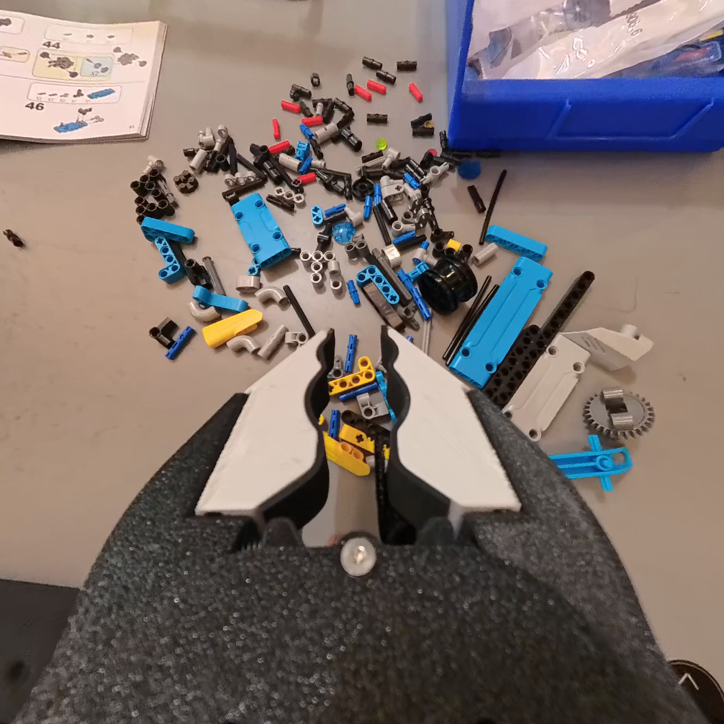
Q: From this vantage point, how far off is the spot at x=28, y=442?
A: 18.5 centimeters
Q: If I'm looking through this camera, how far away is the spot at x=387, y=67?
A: 24.8 centimeters
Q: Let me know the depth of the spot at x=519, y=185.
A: 21.6 centimeters
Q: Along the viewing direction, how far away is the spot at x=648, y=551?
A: 16.0 centimeters
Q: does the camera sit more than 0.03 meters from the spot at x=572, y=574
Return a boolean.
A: True
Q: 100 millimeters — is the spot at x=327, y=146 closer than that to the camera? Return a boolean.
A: False
